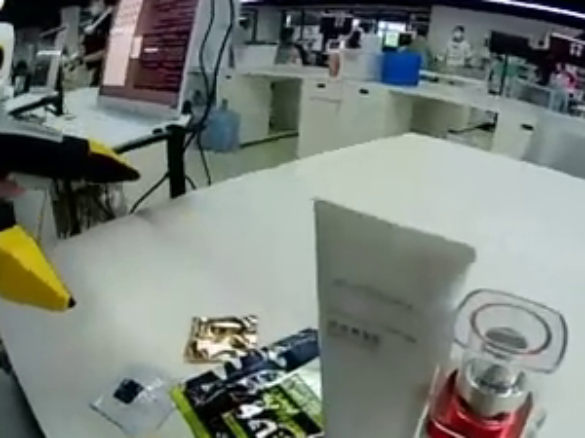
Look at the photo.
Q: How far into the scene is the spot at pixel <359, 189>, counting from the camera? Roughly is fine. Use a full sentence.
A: The z-distance from the camera to the spot at pixel <359, 189> is 2ft.
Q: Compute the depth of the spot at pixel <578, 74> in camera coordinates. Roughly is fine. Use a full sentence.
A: The distance from the camera to the spot at pixel <578, 74> comes out to 11ft.
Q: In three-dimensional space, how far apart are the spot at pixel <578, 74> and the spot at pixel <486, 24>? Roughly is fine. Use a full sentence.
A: The vector from the spot at pixel <578, 74> to the spot at pixel <486, 24> has a length of 5ft.
